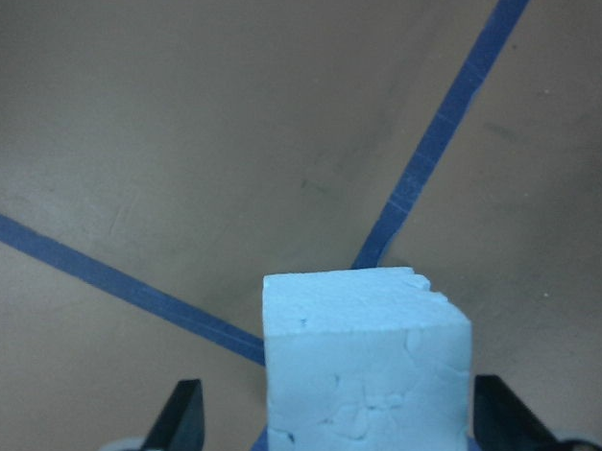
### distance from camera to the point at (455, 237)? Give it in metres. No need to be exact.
0.17 m

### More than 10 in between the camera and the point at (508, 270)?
no

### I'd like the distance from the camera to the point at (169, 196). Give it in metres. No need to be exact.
0.17 m

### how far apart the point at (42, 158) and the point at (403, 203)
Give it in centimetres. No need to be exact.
13 cm

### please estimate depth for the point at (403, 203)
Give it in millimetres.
170 mm

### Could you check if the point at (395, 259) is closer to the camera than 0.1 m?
no

